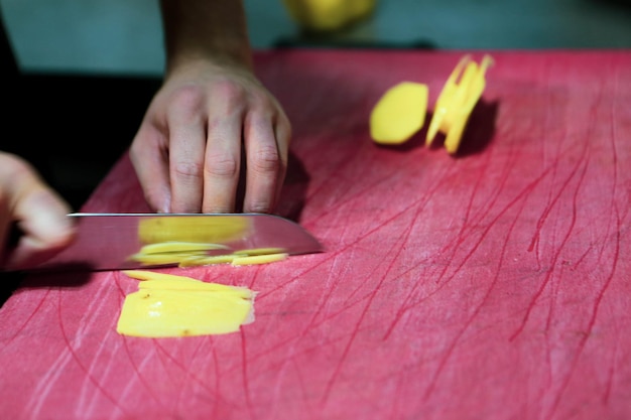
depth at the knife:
21.7 in.
